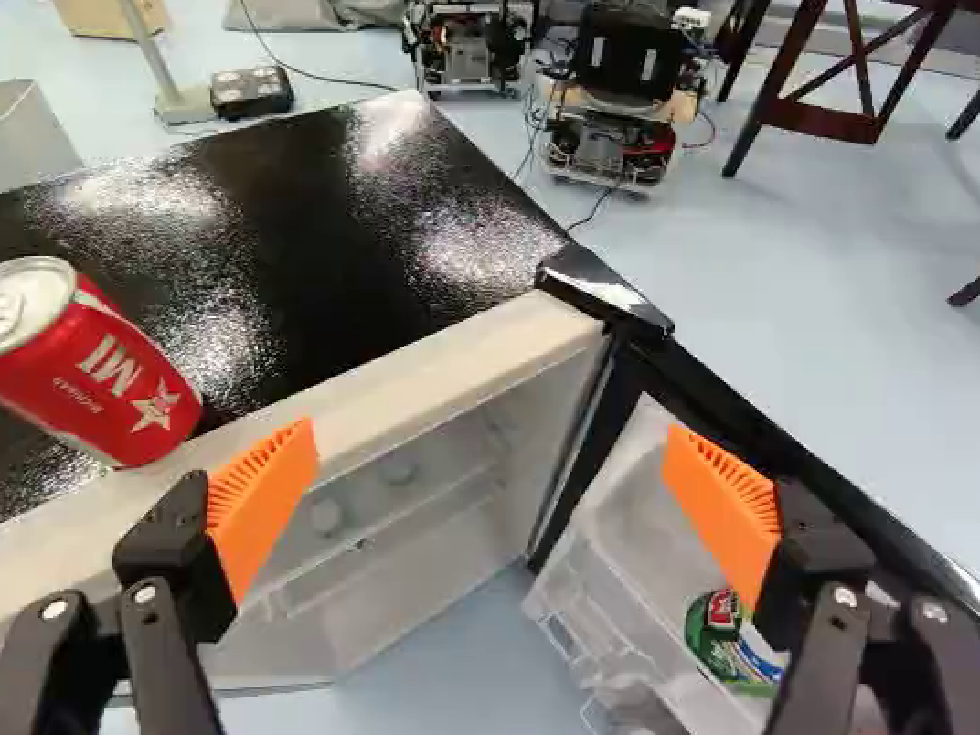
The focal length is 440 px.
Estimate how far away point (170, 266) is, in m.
0.329
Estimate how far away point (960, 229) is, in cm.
167.6
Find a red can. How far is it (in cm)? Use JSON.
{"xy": [72, 362], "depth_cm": 18.4}
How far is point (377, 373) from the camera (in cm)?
27.2
